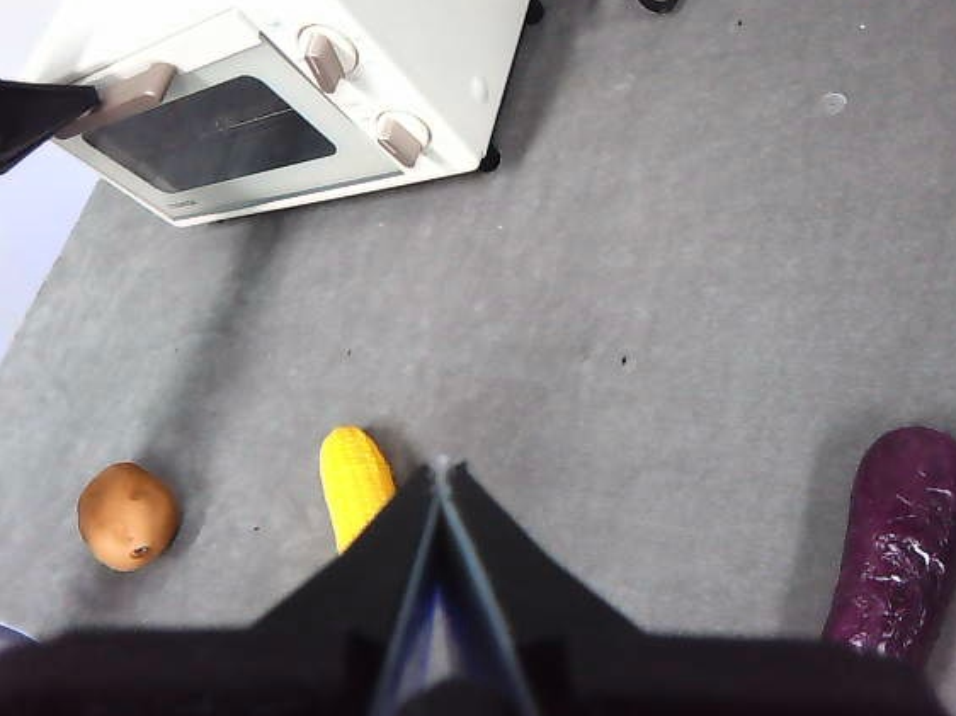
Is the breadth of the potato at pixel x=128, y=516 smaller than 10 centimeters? yes
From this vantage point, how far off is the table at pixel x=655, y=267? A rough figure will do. 44 centimeters
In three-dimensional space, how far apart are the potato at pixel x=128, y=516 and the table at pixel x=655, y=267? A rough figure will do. 39 centimeters
